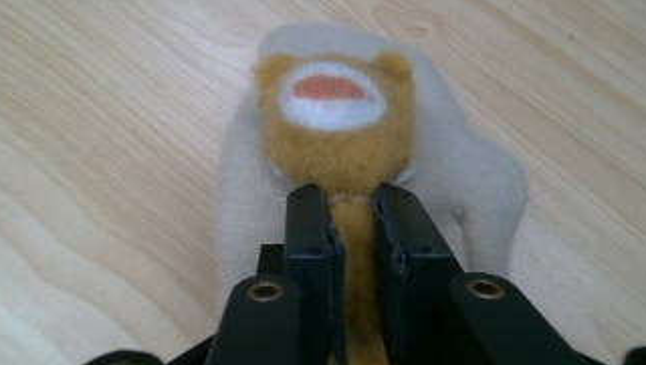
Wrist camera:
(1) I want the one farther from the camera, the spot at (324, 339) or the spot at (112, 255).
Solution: the spot at (112, 255)
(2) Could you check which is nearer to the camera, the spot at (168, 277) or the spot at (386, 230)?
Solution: the spot at (386, 230)
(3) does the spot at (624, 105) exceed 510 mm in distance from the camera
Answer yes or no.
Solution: no
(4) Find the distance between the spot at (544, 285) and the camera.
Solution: approximately 181 mm
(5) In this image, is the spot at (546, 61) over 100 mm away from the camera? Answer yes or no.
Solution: yes
